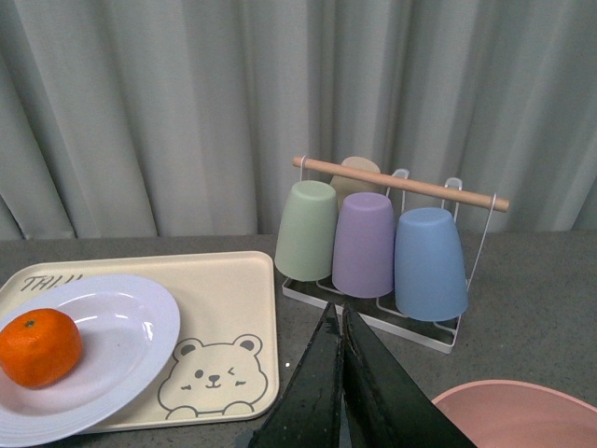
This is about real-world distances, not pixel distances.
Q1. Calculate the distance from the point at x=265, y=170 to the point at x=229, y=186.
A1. Around 0.066m.

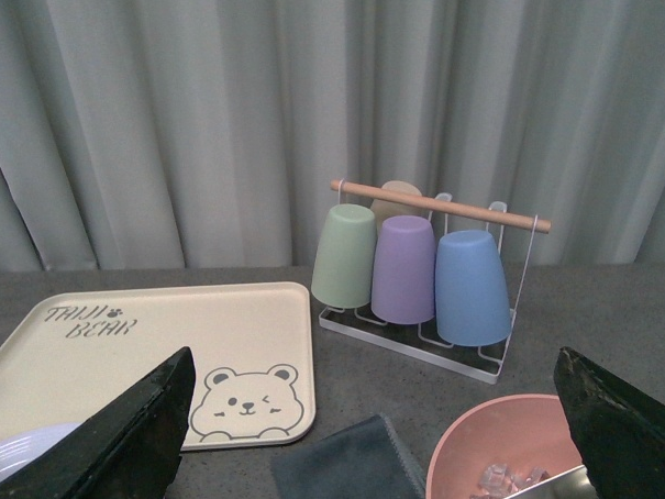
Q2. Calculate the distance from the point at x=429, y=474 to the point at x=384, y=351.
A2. Around 0.251m.

